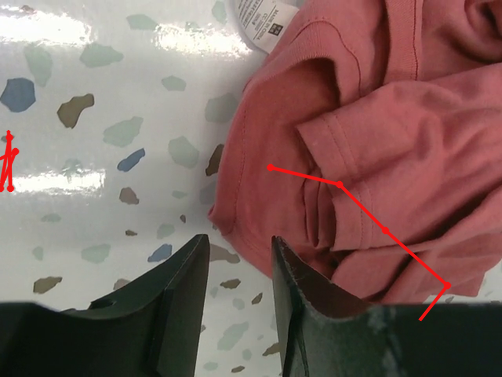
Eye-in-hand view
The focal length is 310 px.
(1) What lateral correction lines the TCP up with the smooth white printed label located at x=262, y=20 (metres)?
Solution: right by 0.012 meters
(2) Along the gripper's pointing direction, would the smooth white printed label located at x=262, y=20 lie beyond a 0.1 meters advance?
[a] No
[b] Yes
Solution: a
